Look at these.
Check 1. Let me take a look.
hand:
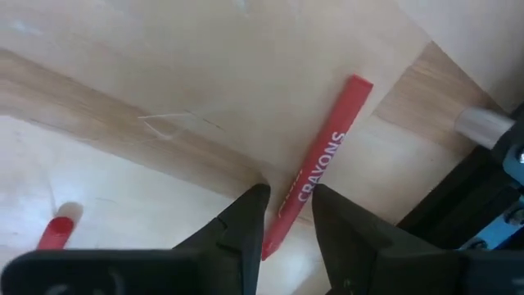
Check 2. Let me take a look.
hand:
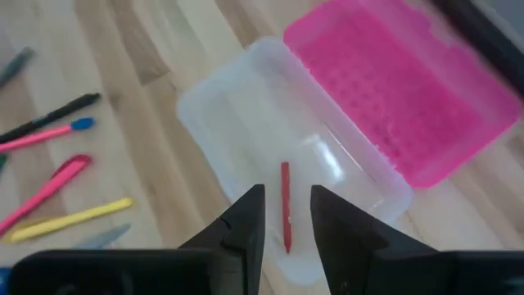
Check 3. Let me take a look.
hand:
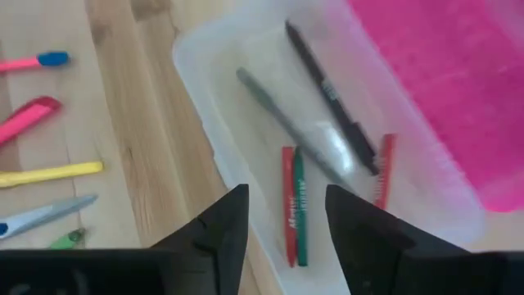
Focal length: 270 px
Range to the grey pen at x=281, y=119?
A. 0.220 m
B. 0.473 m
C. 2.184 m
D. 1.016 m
A

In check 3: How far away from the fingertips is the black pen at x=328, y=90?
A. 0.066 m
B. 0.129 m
B

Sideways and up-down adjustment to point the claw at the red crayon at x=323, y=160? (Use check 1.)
Right: 0.012 m / up: 0.016 m

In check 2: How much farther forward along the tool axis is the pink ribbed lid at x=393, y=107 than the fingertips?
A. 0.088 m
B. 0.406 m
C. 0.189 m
C

